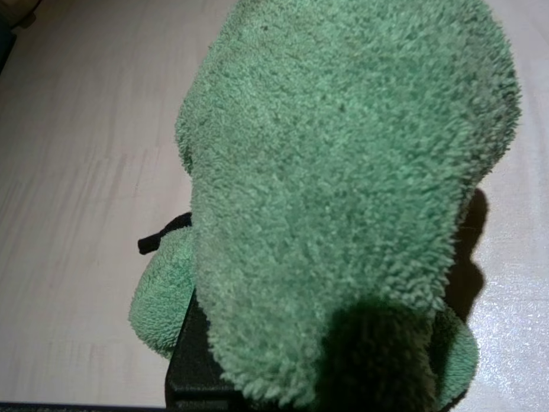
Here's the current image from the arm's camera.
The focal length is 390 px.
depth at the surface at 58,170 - 29 cm
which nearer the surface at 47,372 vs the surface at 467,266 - the surface at 467,266
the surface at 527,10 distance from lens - 22 cm
